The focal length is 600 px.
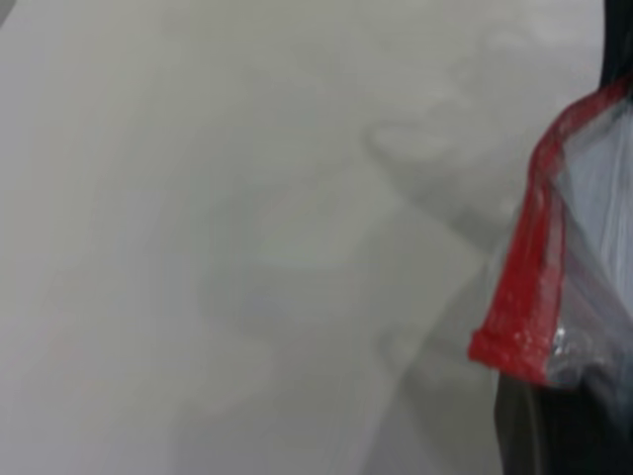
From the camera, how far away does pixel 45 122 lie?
0.332 m

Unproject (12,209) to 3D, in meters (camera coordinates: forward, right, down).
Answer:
(0.291, -0.148, -0.017)

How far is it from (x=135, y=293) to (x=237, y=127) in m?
0.118

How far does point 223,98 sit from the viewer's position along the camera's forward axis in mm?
353

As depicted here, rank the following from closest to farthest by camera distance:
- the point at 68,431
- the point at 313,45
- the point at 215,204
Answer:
the point at 68,431 → the point at 215,204 → the point at 313,45

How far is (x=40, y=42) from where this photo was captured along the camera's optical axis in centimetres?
37.8

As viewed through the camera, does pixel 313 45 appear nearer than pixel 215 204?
No

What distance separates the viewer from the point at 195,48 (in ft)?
1.251

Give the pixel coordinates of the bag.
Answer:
(519, 346)

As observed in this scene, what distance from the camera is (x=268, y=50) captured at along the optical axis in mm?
385

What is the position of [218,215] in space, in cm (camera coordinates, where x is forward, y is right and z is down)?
(29.7, -5.1, -1.4)

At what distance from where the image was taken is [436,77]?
0.378 m

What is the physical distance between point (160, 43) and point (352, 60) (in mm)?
121

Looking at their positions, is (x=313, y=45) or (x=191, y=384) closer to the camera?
(x=191, y=384)

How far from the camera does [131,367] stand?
0.244 m

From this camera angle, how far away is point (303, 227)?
11.63 inches

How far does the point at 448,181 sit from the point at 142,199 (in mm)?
158

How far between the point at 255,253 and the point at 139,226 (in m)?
0.058
